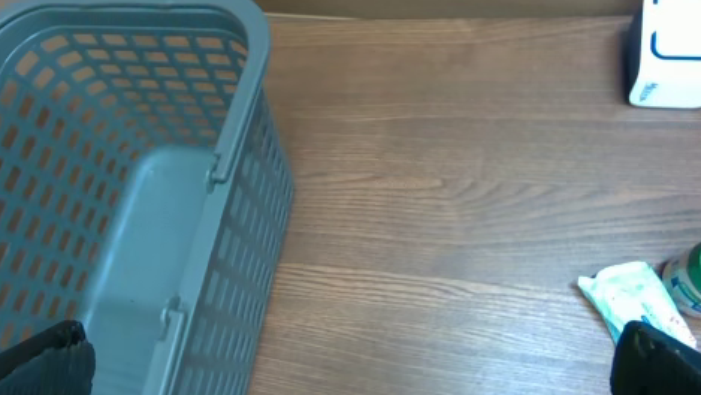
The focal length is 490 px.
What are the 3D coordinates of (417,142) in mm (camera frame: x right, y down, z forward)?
(86, -71, 631)

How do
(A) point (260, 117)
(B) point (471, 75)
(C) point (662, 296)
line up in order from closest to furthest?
1. (A) point (260, 117)
2. (C) point (662, 296)
3. (B) point (471, 75)

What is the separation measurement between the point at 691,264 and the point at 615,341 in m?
0.108

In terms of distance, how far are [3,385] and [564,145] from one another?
61.7 cm

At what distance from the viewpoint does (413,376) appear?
528mm

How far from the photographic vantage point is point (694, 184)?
0.555 m

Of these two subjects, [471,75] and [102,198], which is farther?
[471,75]

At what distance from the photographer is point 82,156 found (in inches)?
22.00

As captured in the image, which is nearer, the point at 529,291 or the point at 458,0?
the point at 529,291

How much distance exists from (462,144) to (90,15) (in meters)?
0.439

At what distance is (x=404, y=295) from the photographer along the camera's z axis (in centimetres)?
56.1

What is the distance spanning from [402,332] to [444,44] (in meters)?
0.398

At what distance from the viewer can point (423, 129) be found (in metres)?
0.636

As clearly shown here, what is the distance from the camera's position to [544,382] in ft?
1.662

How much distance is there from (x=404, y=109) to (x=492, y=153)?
0.129 meters

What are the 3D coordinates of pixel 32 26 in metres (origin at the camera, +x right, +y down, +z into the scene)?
(-0.308, -0.165, 0.446)

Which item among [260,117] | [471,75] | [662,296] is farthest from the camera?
[471,75]

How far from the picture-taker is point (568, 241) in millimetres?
555

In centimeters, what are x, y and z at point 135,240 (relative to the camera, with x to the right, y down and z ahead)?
(-28.5, 5.6, 63.1)

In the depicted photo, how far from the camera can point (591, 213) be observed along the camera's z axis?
1.843 ft

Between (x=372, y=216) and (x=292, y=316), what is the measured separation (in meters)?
0.153

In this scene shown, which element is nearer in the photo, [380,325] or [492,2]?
[380,325]

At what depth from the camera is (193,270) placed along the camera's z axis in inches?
12.40
